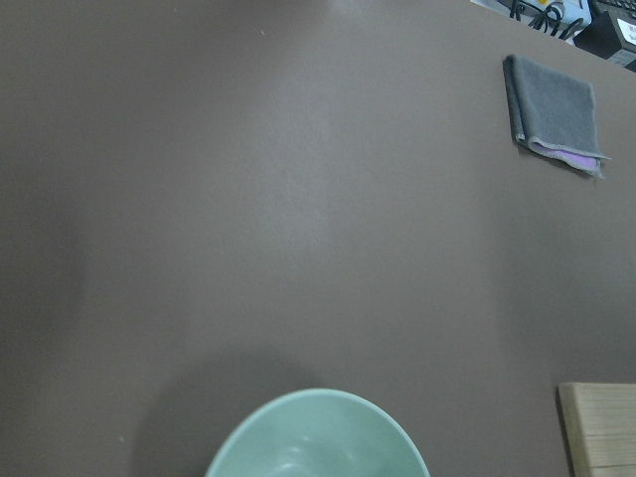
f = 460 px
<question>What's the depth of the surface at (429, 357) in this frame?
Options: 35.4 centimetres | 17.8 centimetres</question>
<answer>35.4 centimetres</answer>
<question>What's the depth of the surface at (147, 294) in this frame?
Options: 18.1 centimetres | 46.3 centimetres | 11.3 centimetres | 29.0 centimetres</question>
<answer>29.0 centimetres</answer>
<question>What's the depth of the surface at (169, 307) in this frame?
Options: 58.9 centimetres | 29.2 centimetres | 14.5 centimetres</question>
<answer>29.2 centimetres</answer>
